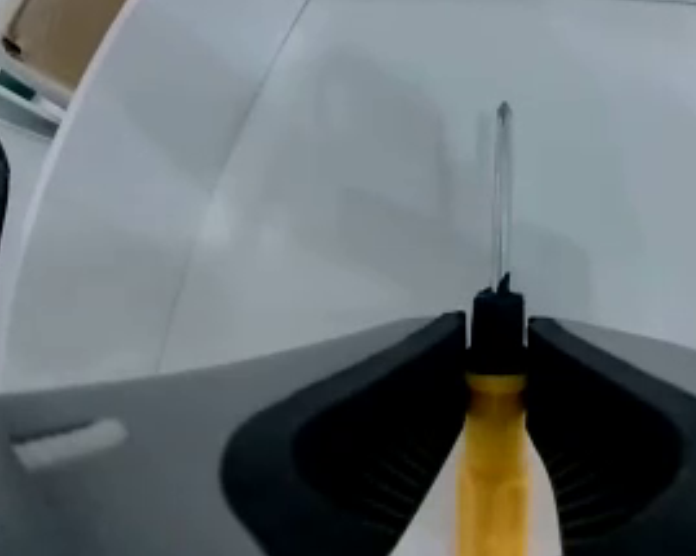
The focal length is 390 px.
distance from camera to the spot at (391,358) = 9 centimeters
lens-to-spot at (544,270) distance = 12 centimeters
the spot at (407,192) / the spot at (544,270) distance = 6 centimeters
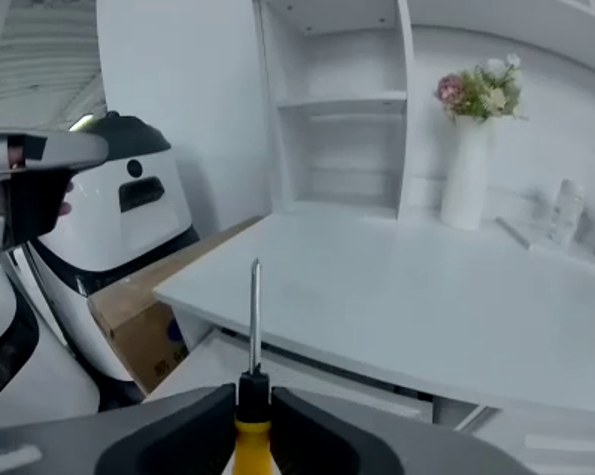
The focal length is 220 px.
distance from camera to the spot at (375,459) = 4 centimeters
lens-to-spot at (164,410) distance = 6 centimeters
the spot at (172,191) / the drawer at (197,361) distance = 60 centimeters
